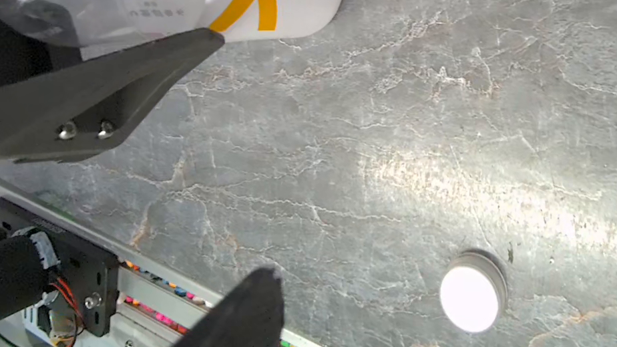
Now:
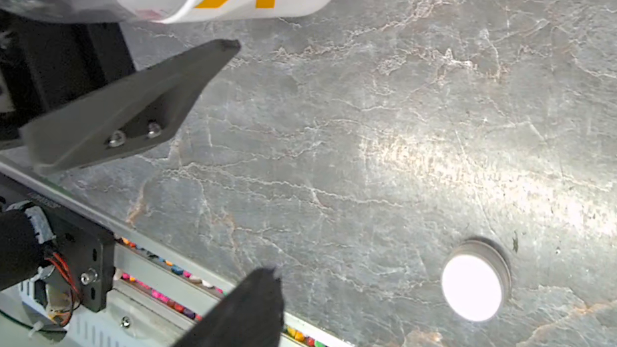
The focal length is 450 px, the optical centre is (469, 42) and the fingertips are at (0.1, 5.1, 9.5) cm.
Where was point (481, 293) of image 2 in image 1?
[478, 304]
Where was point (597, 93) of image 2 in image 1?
[584, 105]
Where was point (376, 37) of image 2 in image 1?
[374, 57]
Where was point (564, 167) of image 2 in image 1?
[555, 178]
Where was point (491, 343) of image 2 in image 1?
out of view
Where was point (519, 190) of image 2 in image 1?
[512, 202]
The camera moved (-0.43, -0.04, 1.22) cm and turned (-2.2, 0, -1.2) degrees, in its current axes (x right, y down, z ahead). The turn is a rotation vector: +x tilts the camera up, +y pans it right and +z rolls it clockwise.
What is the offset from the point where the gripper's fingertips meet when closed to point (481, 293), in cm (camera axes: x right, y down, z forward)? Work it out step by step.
In image 1: (478, 304)
Lens distortion: small
Without the rotation = (478, 304) rotated by (2.2, 0, 1.2) degrees = (473, 281)
Parallax in y = 281 - 293 = -12 px
Pixels from centre = 281 - 42 = 239 px
Depth = (focal length × move down - pixels from centre × move ahead) / parallax = (450 × (-0.04) - 239 × 1.22) / (-12) = (-18 - 291.58) / (-12) = -309.58 / (-12) = 25.8 cm
Right of the camera ≈ 0.7 cm
Down from the camera ≈ 13.4 cm
Offset = (right, down, depth) - fingertips = (0.7, 13.4, 25.8) - (0.1, 5.1, 9.5) = (0.6, 8.3, 16.3) cm
Between the fingers? no
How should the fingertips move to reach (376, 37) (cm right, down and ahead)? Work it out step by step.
In image 1: (374, 57)
Lens distortion: small
Without the rotation = (374, 57) rotated by (2.2, 0, 1.2) degrees = (374, 38)
Parallax in x = 374 - 376 = -2 px, too small to triangulate
Depth by eye ≈ 28.2 cm
Right of the camera = (x - centre x) × depth / focal length = (376 - 469) × 28.2 / 450 = -5.8 cm
Down from the camera = (y - centre y) × depth / focal length = (37 - 42) × 28.2 / 450 = -0.3 cm
Offset = (right, down, depth) - fingertips = (-5.8, -0.3, 28.2) - (0.1, 5.1, 9.5) = (-5.9, -5.4, 18.7) cm
Between the fingers? no
